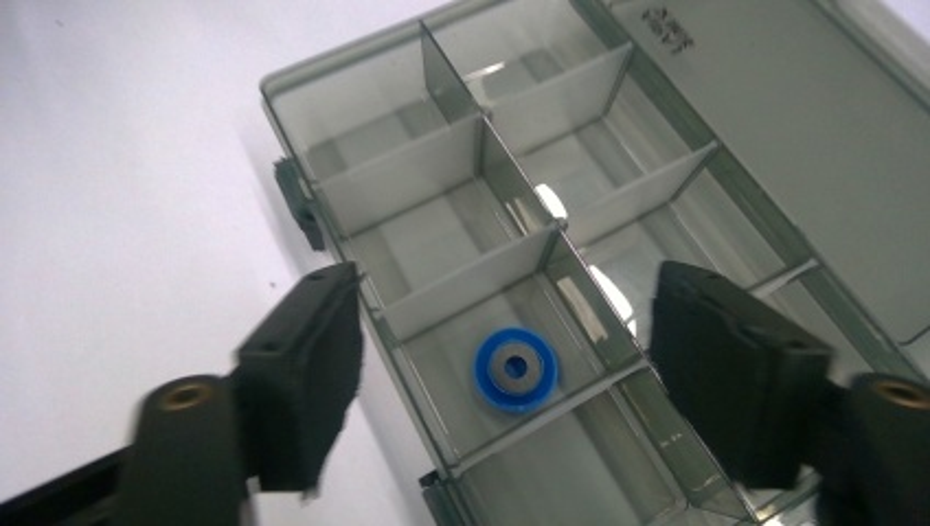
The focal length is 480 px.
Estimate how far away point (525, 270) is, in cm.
17.5
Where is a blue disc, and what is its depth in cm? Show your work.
Location: (518, 399)
Edges: (515, 327), (515, 410)
Span in pixels = 410 - 327 = 83 px
Actual span ~ 2.9 cm
Distance = focal length * actual span / span in pixels = 480 * 2.9 / 83 = 16.8 cm
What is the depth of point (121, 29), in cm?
23.2
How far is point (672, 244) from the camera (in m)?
0.191
